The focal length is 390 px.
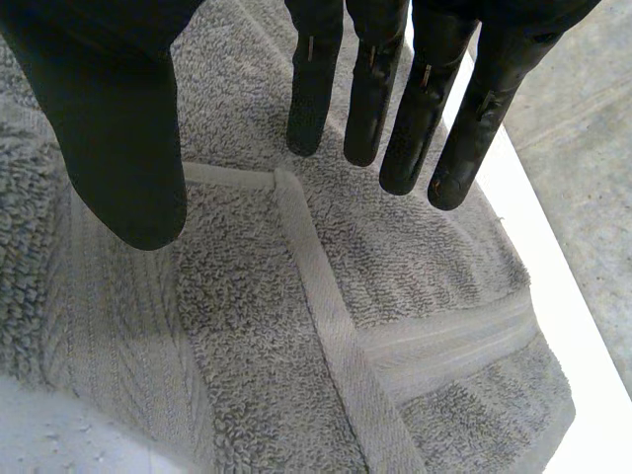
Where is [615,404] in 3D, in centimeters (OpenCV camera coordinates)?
(33.6, 18.9, 42.7)

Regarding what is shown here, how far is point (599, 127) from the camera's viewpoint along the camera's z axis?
49.5 centimetres

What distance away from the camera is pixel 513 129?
1.881 ft

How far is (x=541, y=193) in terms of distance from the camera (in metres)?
0.537

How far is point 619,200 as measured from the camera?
47.4 centimetres

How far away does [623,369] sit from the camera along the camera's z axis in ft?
1.497

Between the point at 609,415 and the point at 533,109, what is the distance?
401mm

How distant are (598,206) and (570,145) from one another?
9.1 cm

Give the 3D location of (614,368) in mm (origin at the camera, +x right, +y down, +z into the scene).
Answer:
(360, 161, 459)

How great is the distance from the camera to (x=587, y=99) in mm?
508

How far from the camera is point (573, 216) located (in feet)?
1.667

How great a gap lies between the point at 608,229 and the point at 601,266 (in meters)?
0.046

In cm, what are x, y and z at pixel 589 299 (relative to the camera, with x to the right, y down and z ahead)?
(34.9, 8.3, 48.6)

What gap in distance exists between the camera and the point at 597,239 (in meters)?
0.486

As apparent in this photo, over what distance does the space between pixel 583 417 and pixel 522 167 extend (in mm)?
329

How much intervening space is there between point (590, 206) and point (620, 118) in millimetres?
114

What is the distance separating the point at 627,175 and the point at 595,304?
6.43 inches

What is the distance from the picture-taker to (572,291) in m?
0.480
